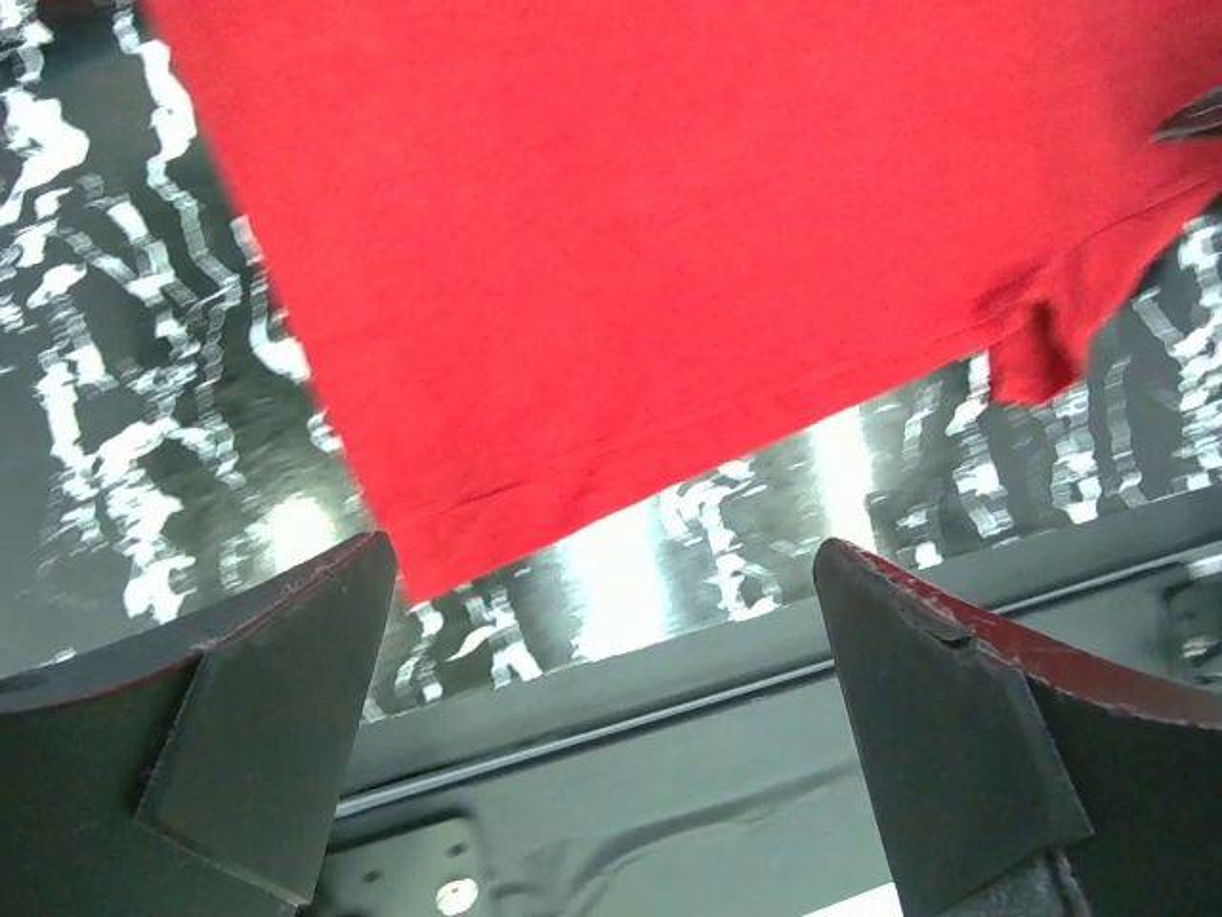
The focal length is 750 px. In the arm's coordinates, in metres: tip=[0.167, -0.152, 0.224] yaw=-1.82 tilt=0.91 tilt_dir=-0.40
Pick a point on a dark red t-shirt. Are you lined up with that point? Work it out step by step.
Dark red t-shirt: pixel (592, 247)
Spot straight below the gripper: (521, 515)
Gap right in the image ≈ 0.033 m
Gap up in the image ≈ 0.133 m
Image right, in the arm's axes = (cos(yaw), sin(yaw)) = (cos(-1.82), sin(-1.82)) = (-0.247, -0.969)
Image up, in the arm's axes = (-sin(yaw), cos(yaw)) = (0.969, -0.247)
Move = gap right * image right + gap up * image up = 0.033 * (-0.247, -0.969) + 0.133 * (0.969, -0.247) = (0.121, -0.065) m
Target = tip + move = (0.167, -0.152) + (0.121, -0.065) = (0.288, -0.217) m
Distance to move = sqrt(0.121^2 + (-0.065)^2) = 0.137 m
Lined up (within 0.02 m)? 0.137 >= 0.02, so no
